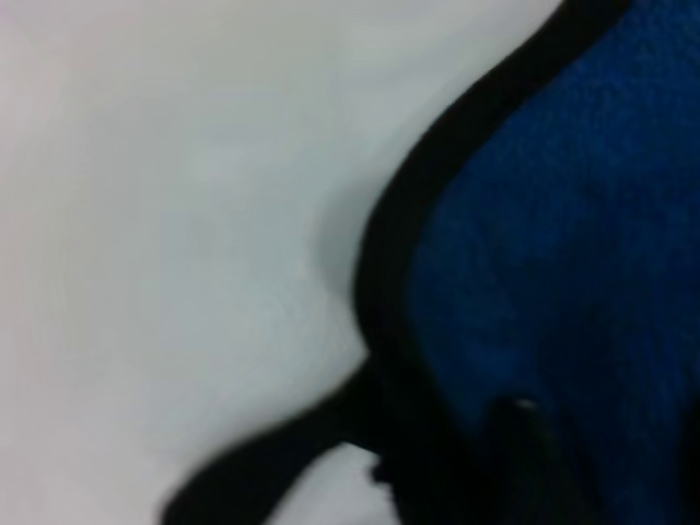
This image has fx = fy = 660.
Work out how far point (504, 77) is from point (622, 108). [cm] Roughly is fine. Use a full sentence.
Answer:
Point (622, 108) lies at a distance from point (504, 77) of about 2 cm.
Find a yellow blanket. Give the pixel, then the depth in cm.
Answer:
This photo doesn't show any yellow blanket.
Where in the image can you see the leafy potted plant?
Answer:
I'd need a view that shows the leafy potted plant, and this one doesn't.
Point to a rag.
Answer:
(569, 241)
